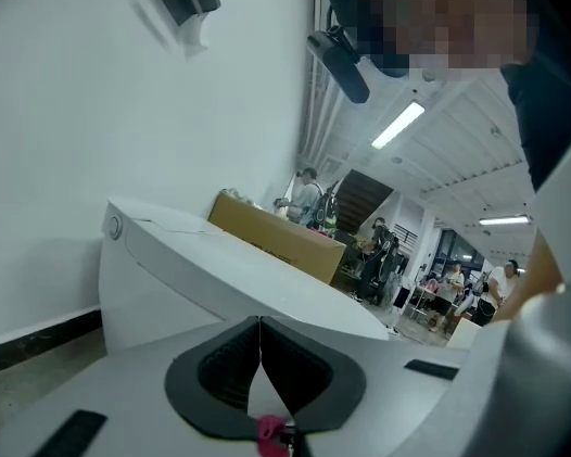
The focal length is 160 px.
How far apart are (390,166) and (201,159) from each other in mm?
3742

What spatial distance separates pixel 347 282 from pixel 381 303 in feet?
3.39

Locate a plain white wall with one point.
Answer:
(79,99)

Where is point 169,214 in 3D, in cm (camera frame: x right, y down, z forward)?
(-32.2, -4.4, 39.2)

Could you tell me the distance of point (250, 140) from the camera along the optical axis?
105.4cm

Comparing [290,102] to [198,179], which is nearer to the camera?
[198,179]

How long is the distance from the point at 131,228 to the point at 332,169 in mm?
4440

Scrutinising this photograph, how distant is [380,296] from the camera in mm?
3239

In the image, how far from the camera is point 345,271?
3.19m

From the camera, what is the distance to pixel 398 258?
353.4cm

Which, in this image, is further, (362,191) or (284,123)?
(362,191)

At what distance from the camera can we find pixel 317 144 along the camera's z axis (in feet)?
10.44

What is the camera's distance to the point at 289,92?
1.36m

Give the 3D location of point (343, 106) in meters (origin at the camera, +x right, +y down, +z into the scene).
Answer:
(0.974, -1.936, 2.287)

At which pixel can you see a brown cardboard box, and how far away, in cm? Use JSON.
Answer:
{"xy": [273, 241], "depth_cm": 91.5}

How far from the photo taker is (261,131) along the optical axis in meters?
1.17

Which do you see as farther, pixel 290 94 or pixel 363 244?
pixel 363 244

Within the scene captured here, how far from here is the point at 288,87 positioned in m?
1.27

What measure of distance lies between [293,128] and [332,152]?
1.70m
